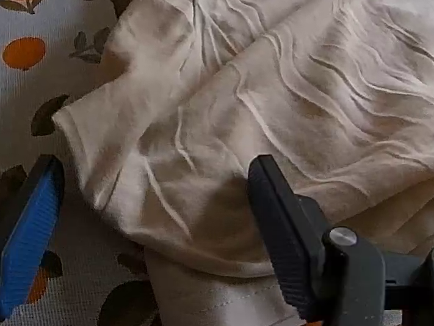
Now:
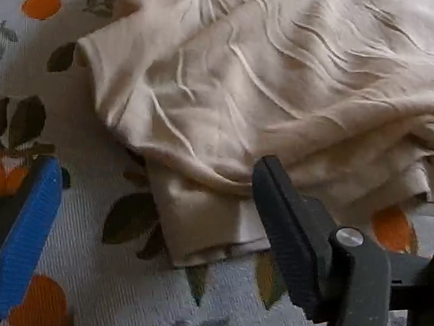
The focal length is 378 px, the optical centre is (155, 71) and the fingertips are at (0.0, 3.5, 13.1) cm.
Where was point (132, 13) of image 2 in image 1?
[117, 74]
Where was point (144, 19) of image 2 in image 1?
[132, 80]
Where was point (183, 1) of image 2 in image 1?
[181, 46]
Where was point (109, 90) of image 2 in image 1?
[93, 172]
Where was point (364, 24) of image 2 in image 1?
[387, 48]
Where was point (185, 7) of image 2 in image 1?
[185, 53]
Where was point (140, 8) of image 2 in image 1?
[128, 66]
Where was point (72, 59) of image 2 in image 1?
[53, 128]
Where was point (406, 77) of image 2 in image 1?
out of view
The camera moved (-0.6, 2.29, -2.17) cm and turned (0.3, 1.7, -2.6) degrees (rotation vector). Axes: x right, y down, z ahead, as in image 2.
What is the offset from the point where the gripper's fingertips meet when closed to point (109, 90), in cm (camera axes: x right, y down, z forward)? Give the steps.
In image 1: (93, 172)
Lens distortion: small
Corrected for the turn = (93, 172) rotated by (-0.3, -1.7, 2.6) degrees = (77, 171)
Shift in y = 171 − 90 = 81 px
Pixels from centre = 171 − 71 = 100 px
Depth = (focal length × move down − pixels from centre × move ahead) ÷ shift = (378 × 2.29 − 100 × (-2.17)) ÷ 81 = (865.62 − (-217)) ÷ 81 = 1082.62 ÷ 81 = 13.4 cm
Right of the camera = (x − centre x) × depth ÷ focal length = (109 − 155) × 13.4 ÷ 378 = -1.6 cm
Down from the camera = (y − centre y) × depth ÷ focal length = (90 − 71) × 13.4 ÷ 378 = 0.7 cm
Offset = (right, down, depth) − fingertips = (-1.6, 0.7, 13.4) − (0.0, 3.5, 13.1) = (-1.6, -2.8, 0.3) cm
Is that point where the fingertips would close? no
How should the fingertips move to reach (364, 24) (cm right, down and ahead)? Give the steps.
In image 1: (387, 48)
Lens distortion: too large to triangulate
Depth ≈ 20.1 cm
Right of the camera ≈ 12.6 cm
Down from the camera ≈ -2.8 cm
Offset = (right, down, depth) − fingertips = (12.6, -2.8, 20.1) − (0.0, 3.5, 13.1) = (12.6, -6.3, 7.0) cm
Is that point where the fingertips would close? no
